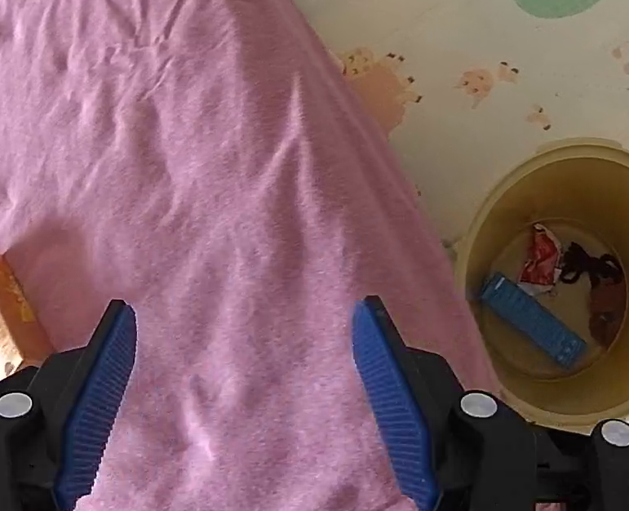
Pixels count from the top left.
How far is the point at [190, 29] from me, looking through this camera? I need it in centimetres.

About 34.4 centimetres

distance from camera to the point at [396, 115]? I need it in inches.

About 32.4 inches

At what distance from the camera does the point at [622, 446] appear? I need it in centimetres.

About 7.7 centimetres

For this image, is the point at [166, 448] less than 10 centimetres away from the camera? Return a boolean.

False

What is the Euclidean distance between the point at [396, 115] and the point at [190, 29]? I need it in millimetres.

About 536 millimetres

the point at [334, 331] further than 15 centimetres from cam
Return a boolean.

True

